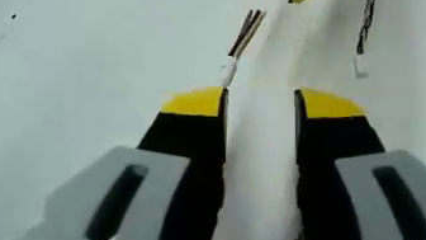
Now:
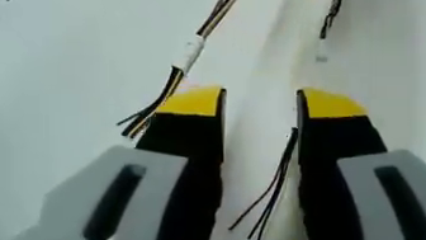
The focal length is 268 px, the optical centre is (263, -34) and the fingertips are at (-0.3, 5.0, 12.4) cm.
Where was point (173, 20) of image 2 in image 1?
[183, 34]
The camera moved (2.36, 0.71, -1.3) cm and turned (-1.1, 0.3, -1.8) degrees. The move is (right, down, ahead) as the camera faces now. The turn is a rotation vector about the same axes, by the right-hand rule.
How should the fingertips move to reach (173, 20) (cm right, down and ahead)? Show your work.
In image 1: (183, 34)
Lens distortion: too large to triangulate
Depth by eye ≈ 23.5 cm
Right of the camera ≈ -8.4 cm
Down from the camera ≈ 5.1 cm
From the fingertips = (right, down, depth) − fingertips = (-8.4, 5.1, 23.5) − (-0.3, 5.0, 12.4) = (-8.1, 0.1, 11.1) cm
If I closed now, would that point be between the fingertips? no
